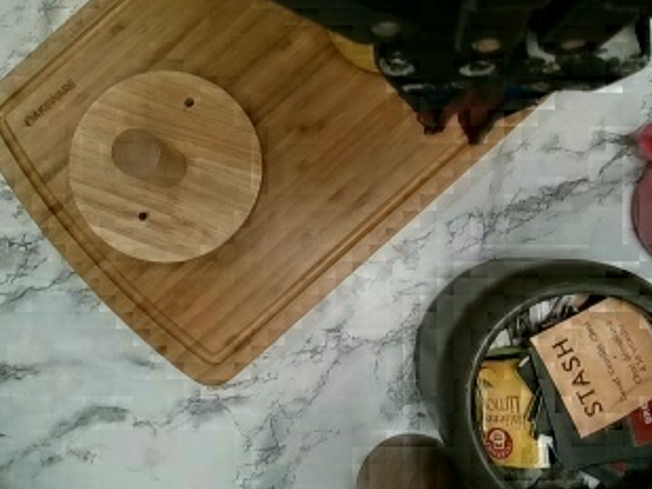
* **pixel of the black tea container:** (572, 380)
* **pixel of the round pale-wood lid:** (165, 167)
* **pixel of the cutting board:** (323, 171)
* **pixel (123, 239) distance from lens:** 485 mm
